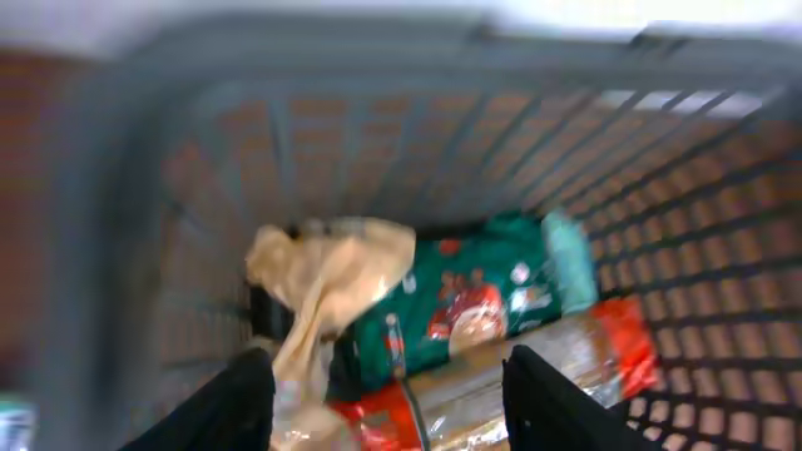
### In the direction the gripper is pointing, how far off is the green packet at (x=474, y=295)?
A) 48 mm B) 97 mm C) 198 mm
C)

### Check: the green packet at (x=474, y=295) lies to the left of the end effector?
A) Yes B) No
B)

